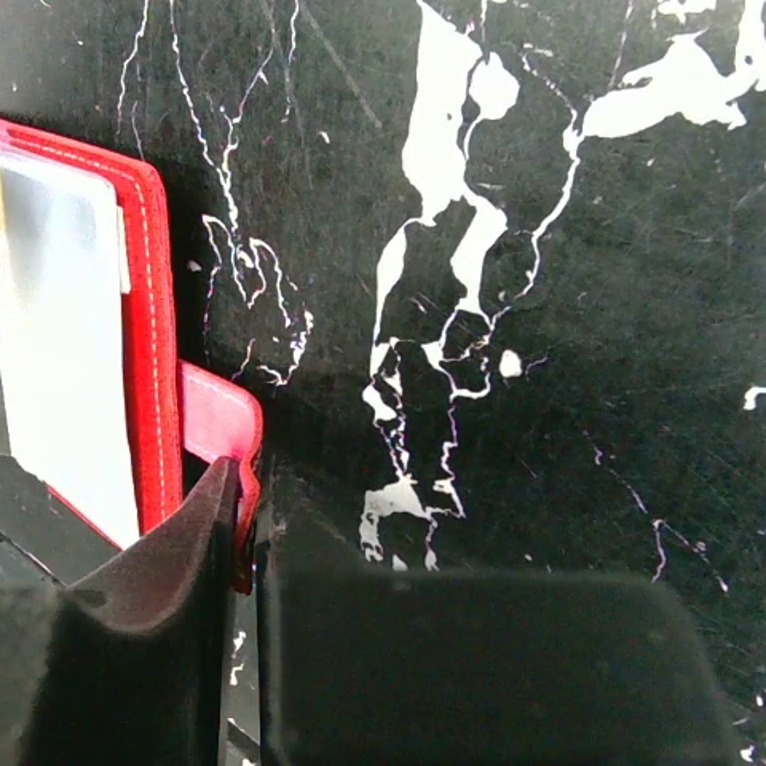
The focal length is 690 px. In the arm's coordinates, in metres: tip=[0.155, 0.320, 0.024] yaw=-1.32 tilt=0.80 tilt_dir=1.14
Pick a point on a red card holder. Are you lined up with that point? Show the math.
Red card holder: pixel (169, 386)
Where the gripper would land, going straight down: (281, 453)
Error right in the picture ≈ -0.022 m
Error up in the picture ≈ 0.014 m
Picture right, in the arm's axes = (cos(yaw), sin(yaw)) = (cos(-1.32), sin(-1.32)) = (0.248, -0.969)
Picture up, in the arm's axes = (-sin(yaw), cos(yaw)) = (0.969, 0.248)
Move = error right × picture right + error up × picture up = -0.022 × (0.248, -0.969) + 0.014 × (0.969, 0.248) = (0.008, 0.025) m
Target = tip + move = (0.155, 0.320) + (0.008, 0.025) = (0.163, 0.345) m
Distance to move = √(0.008² + 0.025²) = 0.026 m
Lined up (within 0.02 m)? 0.026 ≥ 0.02, so no
